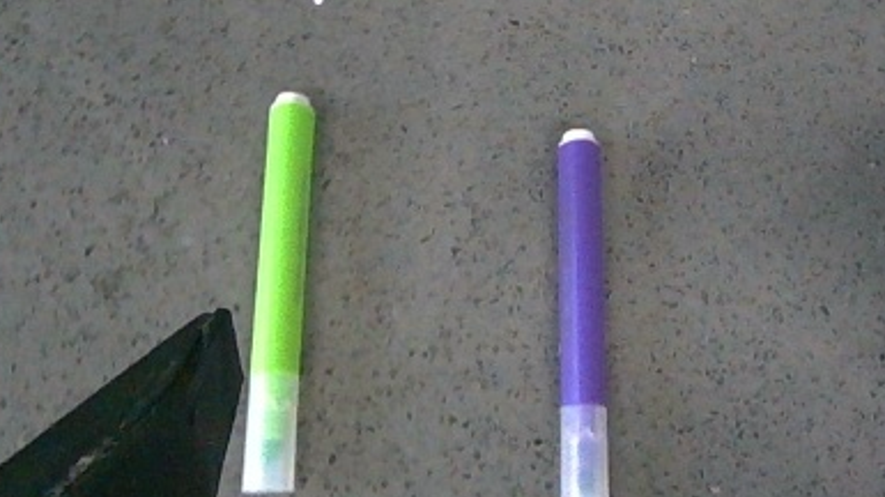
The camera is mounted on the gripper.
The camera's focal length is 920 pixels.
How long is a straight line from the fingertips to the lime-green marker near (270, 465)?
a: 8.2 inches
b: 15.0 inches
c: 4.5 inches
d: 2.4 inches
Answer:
a
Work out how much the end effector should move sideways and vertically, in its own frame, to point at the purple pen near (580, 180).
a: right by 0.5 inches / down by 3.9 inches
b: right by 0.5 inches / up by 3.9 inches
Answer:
a
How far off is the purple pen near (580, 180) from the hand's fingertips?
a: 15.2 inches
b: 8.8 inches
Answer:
b
